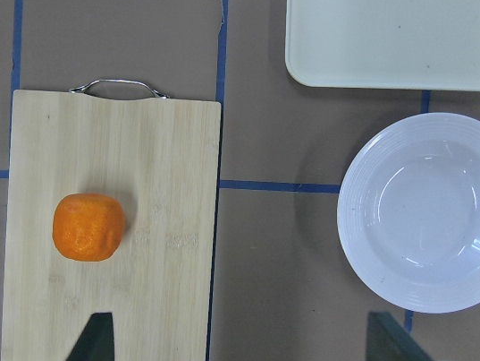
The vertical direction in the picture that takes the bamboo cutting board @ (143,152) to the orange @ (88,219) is down.
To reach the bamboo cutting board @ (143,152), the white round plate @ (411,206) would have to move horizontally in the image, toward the left.
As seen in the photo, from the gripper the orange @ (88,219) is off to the left.
